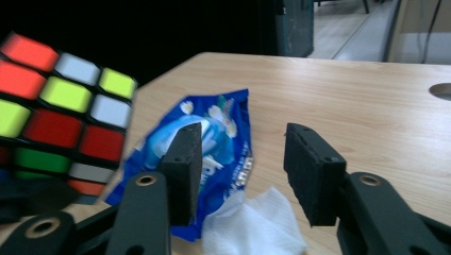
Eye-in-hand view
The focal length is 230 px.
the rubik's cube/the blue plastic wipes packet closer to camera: the rubik's cube
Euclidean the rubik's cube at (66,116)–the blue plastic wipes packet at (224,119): 22.7 cm
